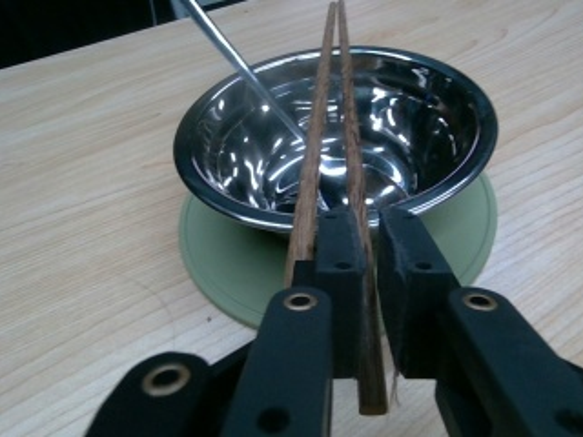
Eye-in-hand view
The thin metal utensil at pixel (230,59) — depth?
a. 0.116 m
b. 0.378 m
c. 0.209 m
c
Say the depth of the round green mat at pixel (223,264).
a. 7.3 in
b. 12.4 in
a
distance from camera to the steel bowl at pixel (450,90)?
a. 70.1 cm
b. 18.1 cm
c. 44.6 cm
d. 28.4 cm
b
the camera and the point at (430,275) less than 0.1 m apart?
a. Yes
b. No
a
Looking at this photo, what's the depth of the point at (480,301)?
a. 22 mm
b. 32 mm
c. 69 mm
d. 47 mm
c
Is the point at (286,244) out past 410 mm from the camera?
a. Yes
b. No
b
